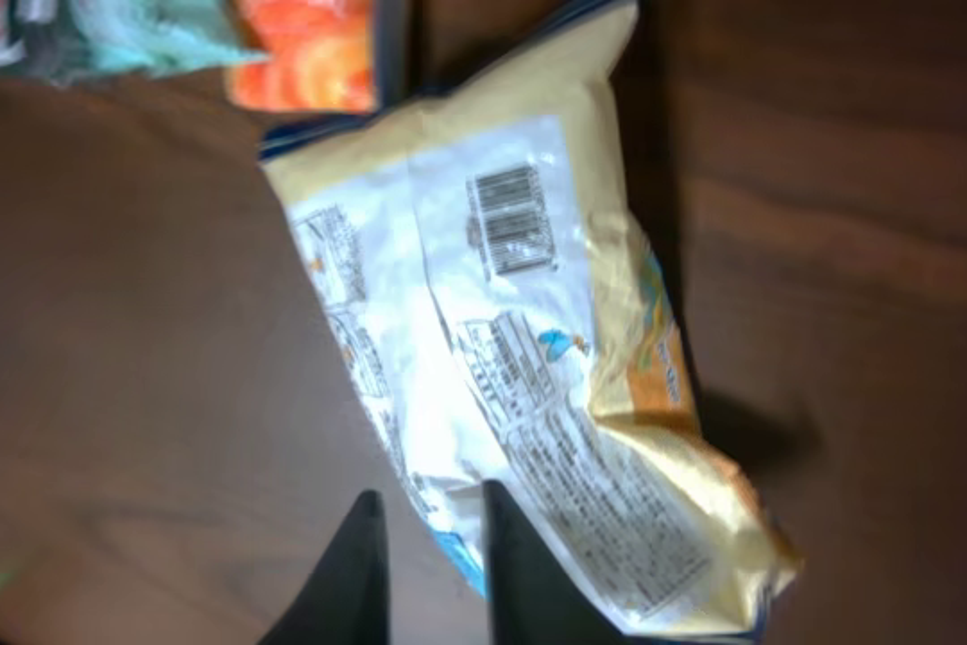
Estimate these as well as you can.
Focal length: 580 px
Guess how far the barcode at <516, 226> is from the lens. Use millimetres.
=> Measured from the camera, the barcode at <516, 226> is 153 millimetres away.
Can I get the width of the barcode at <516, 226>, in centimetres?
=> The width across the barcode at <516, 226> works out to 1.6 centimetres.
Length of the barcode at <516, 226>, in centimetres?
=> The real-world length of the barcode at <516, 226> comes to approximately 2.6 centimetres.
